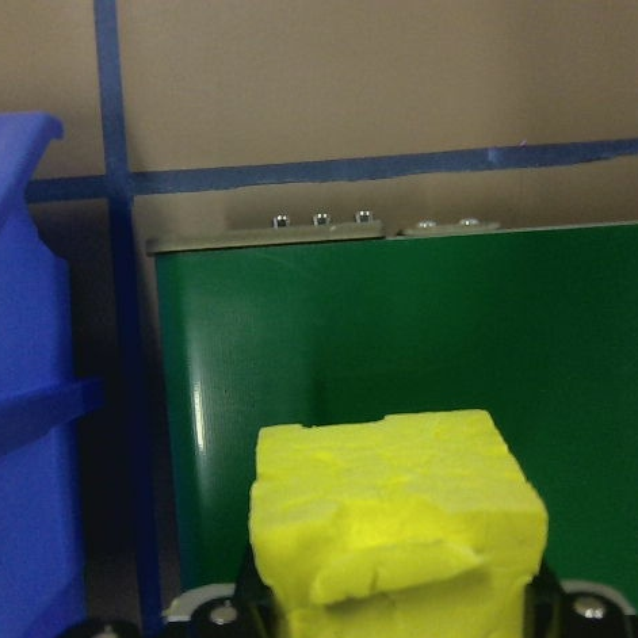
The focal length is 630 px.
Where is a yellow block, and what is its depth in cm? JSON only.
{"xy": [393, 515], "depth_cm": 12.7}
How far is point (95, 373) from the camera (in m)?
0.283
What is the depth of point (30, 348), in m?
0.236
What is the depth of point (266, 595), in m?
0.123
